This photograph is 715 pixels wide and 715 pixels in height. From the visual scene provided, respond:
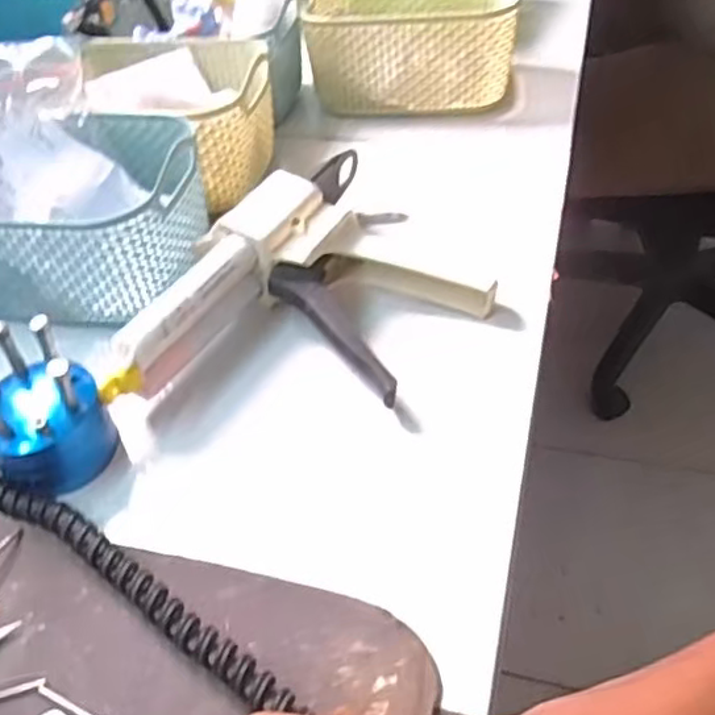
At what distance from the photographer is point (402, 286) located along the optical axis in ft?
1.489

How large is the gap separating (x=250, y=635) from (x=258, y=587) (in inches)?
0.79

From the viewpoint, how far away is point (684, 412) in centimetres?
139.7

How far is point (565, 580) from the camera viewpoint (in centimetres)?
113.6

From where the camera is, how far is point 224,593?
1.083 ft

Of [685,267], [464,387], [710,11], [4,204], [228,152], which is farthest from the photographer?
[685,267]

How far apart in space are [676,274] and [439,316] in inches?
44.04

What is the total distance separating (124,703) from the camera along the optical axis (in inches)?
11.86

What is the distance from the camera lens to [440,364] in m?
0.419

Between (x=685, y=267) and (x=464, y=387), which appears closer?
(x=464, y=387)

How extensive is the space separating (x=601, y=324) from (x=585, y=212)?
21.1cm

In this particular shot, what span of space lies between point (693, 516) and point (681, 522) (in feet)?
0.063

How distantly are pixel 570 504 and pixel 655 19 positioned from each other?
2.325ft

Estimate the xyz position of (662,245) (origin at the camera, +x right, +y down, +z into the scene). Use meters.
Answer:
(0.558, -0.205, 1.424)

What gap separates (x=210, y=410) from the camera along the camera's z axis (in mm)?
411

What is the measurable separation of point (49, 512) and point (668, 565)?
0.998 metres

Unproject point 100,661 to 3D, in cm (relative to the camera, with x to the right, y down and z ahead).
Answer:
(-10.4, 12.3, 31.4)

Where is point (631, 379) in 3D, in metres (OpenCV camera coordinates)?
(0.499, 0.040, 1.430)

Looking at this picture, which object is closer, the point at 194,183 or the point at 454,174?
the point at 194,183

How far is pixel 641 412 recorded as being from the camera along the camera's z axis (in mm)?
1420

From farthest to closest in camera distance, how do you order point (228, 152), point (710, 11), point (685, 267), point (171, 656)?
point (685, 267)
point (710, 11)
point (228, 152)
point (171, 656)

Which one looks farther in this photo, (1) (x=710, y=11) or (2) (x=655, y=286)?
(2) (x=655, y=286)

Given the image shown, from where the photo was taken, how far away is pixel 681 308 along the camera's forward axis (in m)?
1.414
